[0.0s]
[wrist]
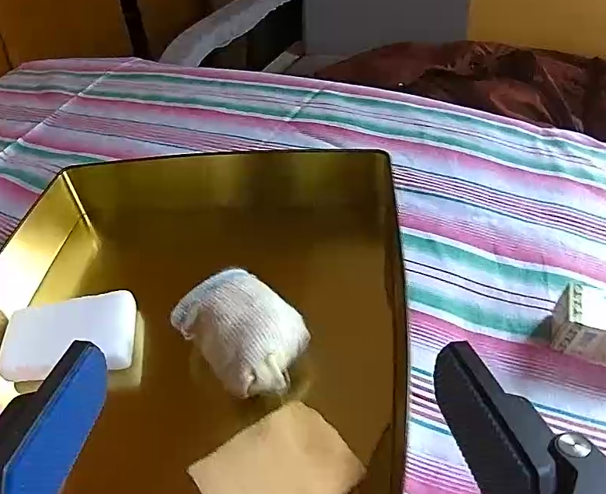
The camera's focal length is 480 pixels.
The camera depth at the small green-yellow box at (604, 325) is 238 millimeters.
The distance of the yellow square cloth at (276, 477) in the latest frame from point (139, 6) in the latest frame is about 1274 millimeters.
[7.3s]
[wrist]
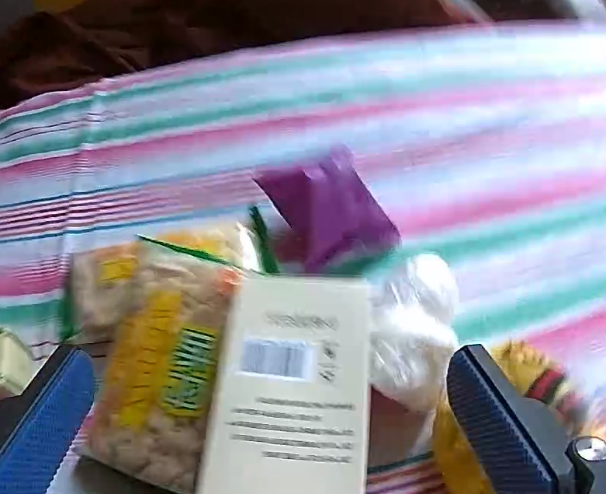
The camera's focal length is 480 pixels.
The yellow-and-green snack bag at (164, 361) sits 183 millimeters from the camera.
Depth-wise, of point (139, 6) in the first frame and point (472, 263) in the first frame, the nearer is point (472, 263) in the first frame.
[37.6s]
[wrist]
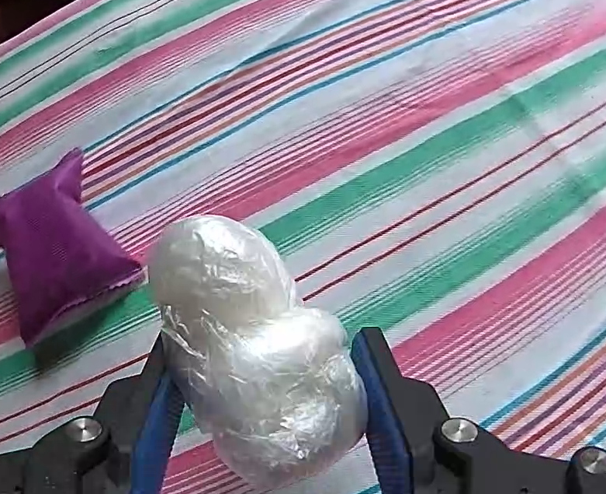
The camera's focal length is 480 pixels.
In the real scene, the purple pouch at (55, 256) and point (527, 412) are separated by 178 millimeters, point to point.
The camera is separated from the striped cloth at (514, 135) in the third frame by 184 millimeters.
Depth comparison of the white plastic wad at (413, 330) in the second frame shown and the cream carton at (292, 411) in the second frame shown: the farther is the white plastic wad.
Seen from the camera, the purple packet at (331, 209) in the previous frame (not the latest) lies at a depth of 236 millimeters.
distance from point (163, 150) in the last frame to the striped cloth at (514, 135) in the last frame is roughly 151 millimeters
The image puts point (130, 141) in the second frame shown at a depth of 305 millimeters.
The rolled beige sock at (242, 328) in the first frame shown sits 252 millimeters from the camera.
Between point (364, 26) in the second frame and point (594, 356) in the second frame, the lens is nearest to point (594, 356) in the second frame.
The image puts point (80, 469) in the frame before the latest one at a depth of 180 millimeters.
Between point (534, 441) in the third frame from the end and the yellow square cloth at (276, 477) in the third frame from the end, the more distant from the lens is the yellow square cloth at (276, 477) in the third frame from the end.
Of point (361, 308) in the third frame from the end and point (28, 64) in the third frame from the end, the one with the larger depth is point (28, 64) in the third frame from the end.
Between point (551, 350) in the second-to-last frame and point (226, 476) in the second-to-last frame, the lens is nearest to point (226, 476) in the second-to-last frame.
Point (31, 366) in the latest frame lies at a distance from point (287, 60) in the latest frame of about 176 millimeters.
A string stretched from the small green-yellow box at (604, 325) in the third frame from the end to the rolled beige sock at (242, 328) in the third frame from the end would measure 210 millimeters.
